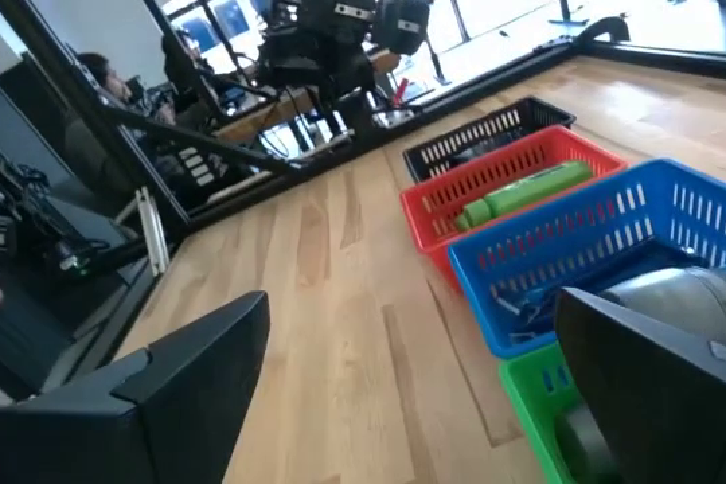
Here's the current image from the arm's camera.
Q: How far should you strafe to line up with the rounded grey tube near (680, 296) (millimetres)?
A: 99 mm to the right
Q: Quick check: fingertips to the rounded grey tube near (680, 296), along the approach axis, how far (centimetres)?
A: 4.6 cm
